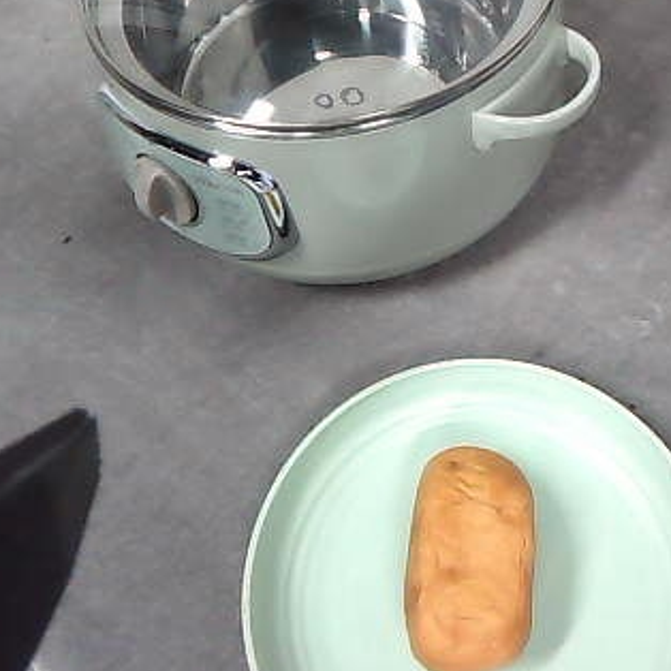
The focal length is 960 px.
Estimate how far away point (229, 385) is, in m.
0.492
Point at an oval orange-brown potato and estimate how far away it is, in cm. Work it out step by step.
Position in the image: (469, 567)
Opposite edges: (408, 558), (534, 563)
Size in the image = sqrt((534 - 408)^2 + (563 - 558)^2) = 126 px
Physical size: about 5.0 cm
Depth = focal length * physical size / size in the image = 960 * 5.0 / 126 = 38.1 cm
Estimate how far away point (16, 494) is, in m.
0.100
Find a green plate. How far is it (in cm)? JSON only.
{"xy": [631, 605], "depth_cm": 40.9}
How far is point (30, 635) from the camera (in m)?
0.105
